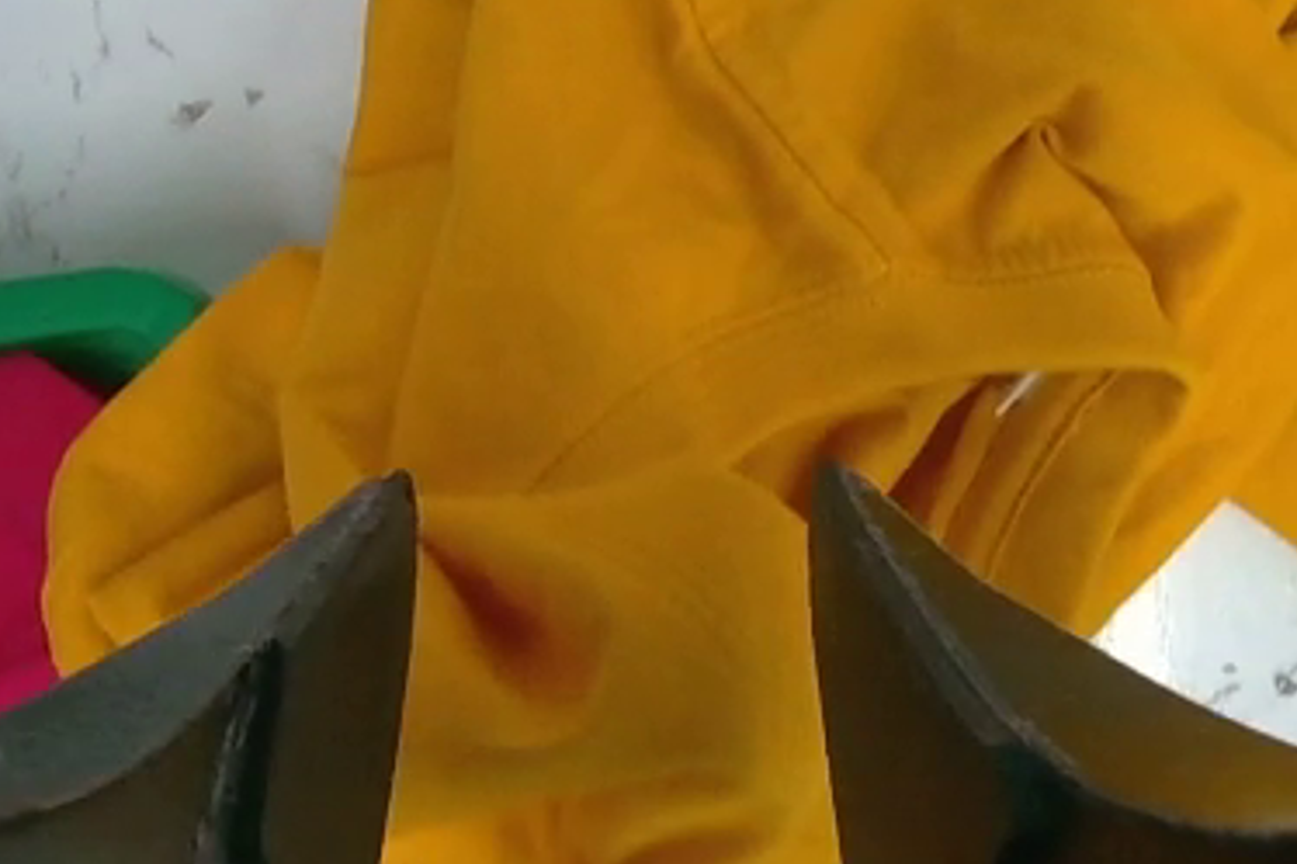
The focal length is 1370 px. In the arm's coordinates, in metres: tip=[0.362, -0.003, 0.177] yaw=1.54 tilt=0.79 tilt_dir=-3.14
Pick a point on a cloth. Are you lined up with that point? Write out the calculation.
Cloth: at (823, 95)
Where the gripper would land if it went straight down: (617, 464)
Offset right in the picture ~ 0.033 m
Offset up in the picture ~ 0.052 m
Picture right, in the arm's axes = (cos(yaw), sin(yaw)) = (cos(1.54), sin(1.54)) = (0.031, 1.000)
Picture up, in the arm's axes = (-sin(yaw), cos(yaw)) = (-1.000, 0.031)
Move = offset right * picture right + offset up * picture up = 0.033 * (0.031, 1.000) + 0.052 * (-1.000, 0.031) = (-0.051, 0.035) m
New position = tip + move = (0.362, -0.003) + (-0.051, 0.035) = (0.311, 0.032) m
Distance to move = sqrt((-0.051)**2 + 0.035**2) = 0.062 m
Lined up (within 0.02 m)? 0.062 >= 0.02, so no
